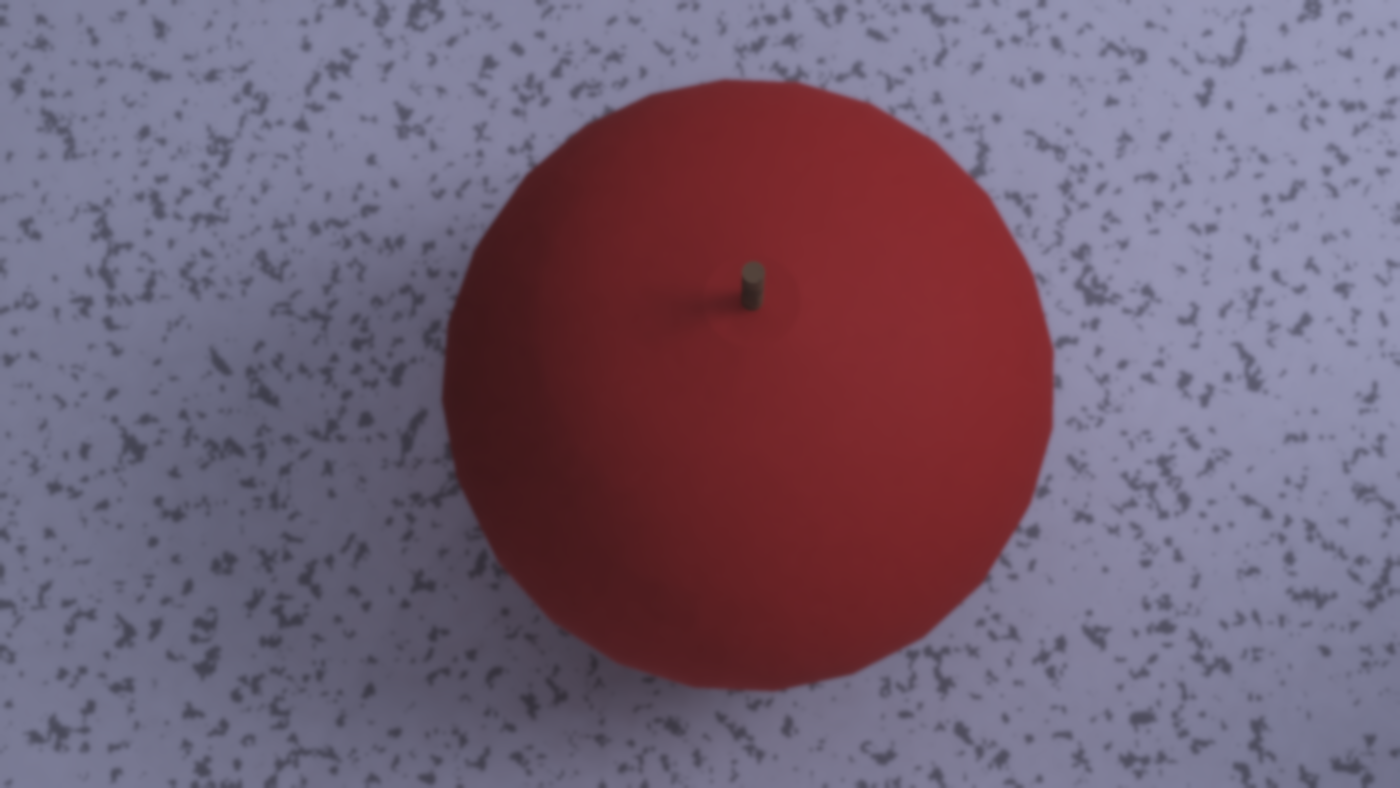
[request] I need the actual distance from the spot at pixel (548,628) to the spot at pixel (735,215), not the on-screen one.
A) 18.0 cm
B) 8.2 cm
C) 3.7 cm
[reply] B
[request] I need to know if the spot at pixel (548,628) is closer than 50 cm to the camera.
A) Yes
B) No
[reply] A
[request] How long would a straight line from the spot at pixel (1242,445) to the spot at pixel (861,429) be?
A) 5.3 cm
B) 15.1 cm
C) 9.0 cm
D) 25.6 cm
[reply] C
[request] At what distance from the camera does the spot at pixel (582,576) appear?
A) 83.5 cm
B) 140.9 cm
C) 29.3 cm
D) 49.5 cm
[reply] C
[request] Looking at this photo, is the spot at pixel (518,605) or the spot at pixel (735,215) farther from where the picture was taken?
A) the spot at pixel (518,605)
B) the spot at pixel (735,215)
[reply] A
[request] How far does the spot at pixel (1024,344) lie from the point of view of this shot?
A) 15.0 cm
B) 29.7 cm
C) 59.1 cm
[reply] B
